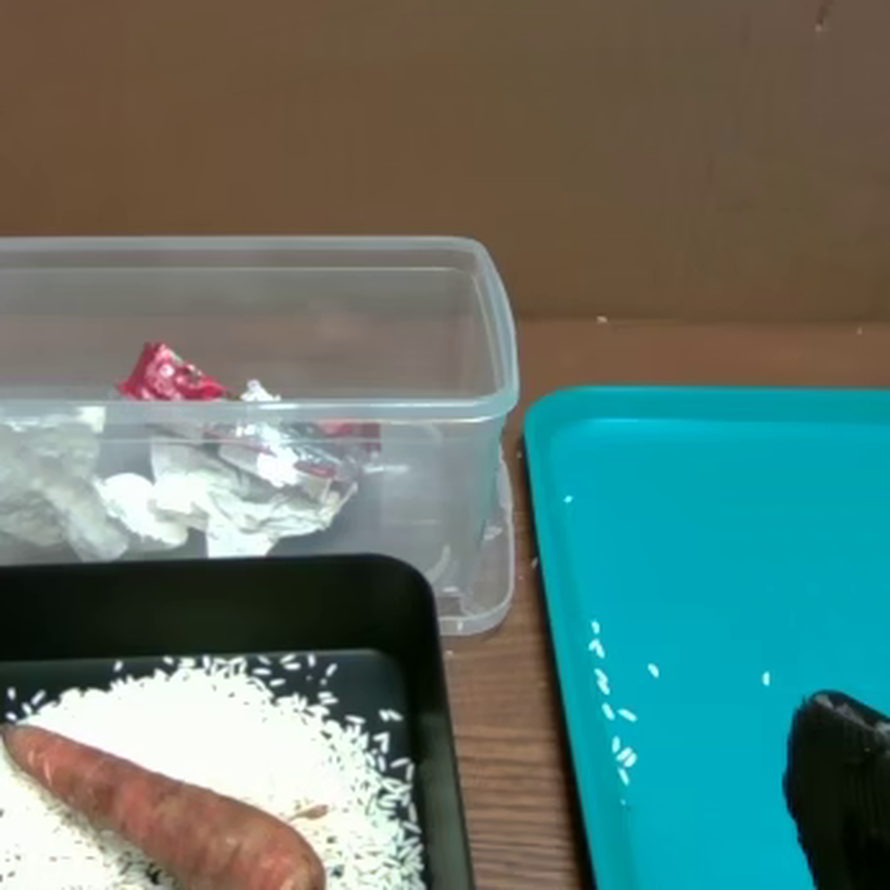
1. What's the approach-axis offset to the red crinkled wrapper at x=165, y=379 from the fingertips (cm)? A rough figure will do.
About 30 cm, forward only.
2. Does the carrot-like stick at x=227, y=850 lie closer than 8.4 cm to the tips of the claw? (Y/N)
N
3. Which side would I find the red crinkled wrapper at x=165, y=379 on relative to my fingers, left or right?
Left!
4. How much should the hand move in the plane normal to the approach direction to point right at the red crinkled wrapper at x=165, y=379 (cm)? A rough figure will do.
Shift 11 cm left and 8 cm down.
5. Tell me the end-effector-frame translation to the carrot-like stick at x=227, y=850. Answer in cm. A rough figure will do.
Move 4 cm left, 13 cm down and 8 cm forward.
